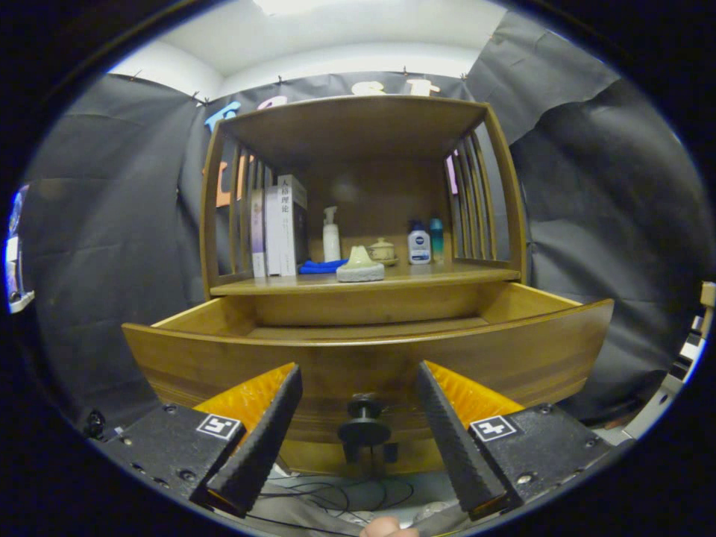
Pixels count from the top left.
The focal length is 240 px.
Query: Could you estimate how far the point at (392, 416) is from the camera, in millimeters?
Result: It's about 160 millimeters away.
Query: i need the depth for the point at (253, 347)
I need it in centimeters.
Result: It's roughly 16.2 centimeters from the lens.
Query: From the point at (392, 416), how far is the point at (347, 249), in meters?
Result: The distance is about 0.565 meters.
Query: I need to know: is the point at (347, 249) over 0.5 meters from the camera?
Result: Yes.
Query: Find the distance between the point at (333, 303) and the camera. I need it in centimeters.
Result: About 46.9 centimeters.
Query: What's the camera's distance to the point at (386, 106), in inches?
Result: 13.7 inches.
